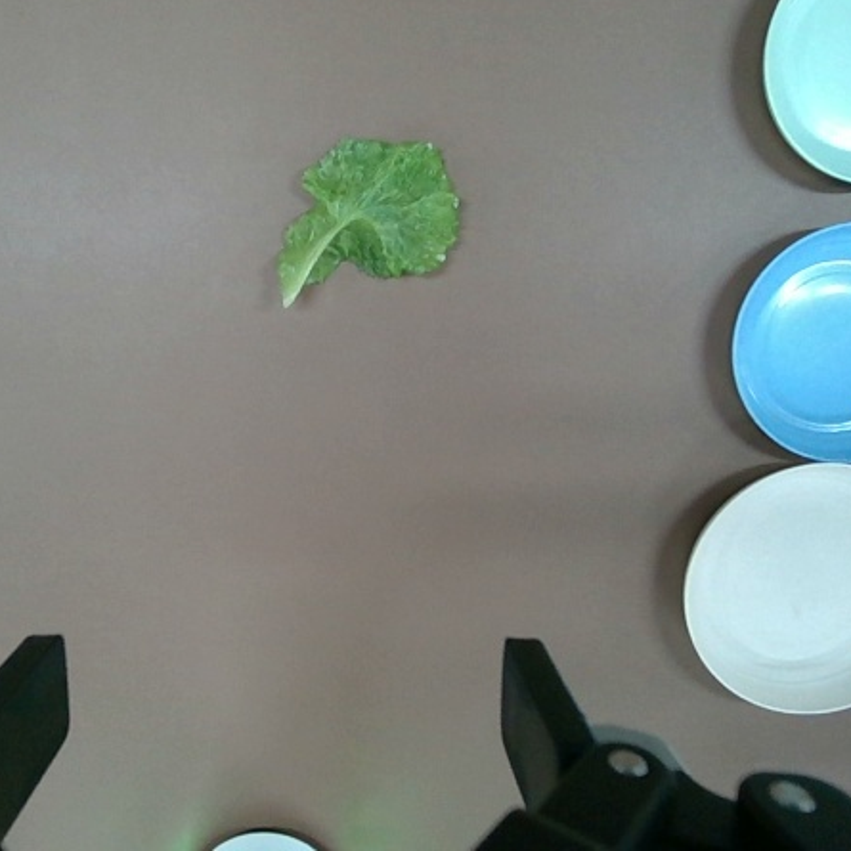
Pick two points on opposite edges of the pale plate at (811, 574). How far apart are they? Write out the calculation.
True size ~ 22.3 cm
Edge pixels: (810, 465), (810, 712)
Size in pixels = 712 - 465 = 247 px
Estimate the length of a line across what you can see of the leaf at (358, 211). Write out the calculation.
True size ~ 13.7 cm
Edge pixels: (287, 229), (451, 190)
Size in pixels = sqrt((451 - 287)**2 + (229 - 190)**2) = 169 px
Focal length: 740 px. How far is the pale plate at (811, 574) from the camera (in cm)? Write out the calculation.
Depth = focal length * true size / size in pixels = 740 * 22.3 / 247 = 66.8 cm
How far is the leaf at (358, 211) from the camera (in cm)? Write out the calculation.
Depth = focal length * true size / size in pixels = 740 * 13.7 / 169 = 60.0 cm
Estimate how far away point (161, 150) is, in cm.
61.2
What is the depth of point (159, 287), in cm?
62.8
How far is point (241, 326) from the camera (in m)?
0.631
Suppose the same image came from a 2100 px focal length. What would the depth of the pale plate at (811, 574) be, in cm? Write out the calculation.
Depth = focal length * true size / size in pixels = 2100 * 22.3 / 247 = 189.6 cm
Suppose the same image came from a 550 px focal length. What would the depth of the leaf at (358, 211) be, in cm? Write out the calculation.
Depth = focal length * true size / size in pixels = 550 * 13.7 / 169 = 44.6 cm
